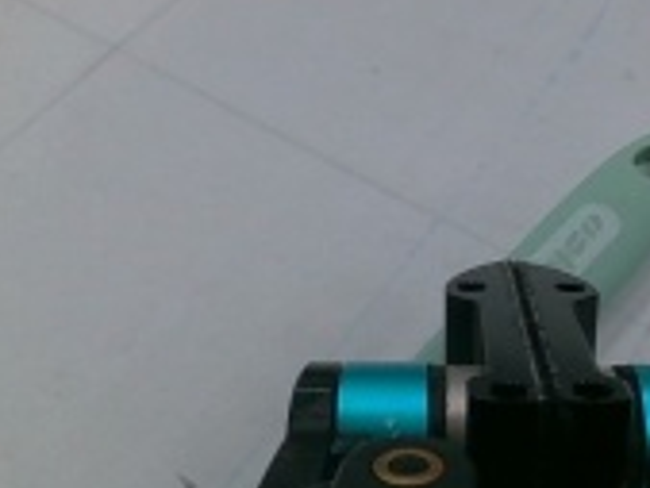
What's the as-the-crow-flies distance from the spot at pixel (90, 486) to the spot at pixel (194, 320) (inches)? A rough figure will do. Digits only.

1

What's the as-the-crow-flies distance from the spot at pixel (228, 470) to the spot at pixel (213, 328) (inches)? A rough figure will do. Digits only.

1

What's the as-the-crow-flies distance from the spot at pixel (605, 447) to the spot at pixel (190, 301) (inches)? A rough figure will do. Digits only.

3

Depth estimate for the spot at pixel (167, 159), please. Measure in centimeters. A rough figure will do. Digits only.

14

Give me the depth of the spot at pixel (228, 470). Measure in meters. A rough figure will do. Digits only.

0.11

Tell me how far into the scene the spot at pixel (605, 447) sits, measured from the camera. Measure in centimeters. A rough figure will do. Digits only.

7

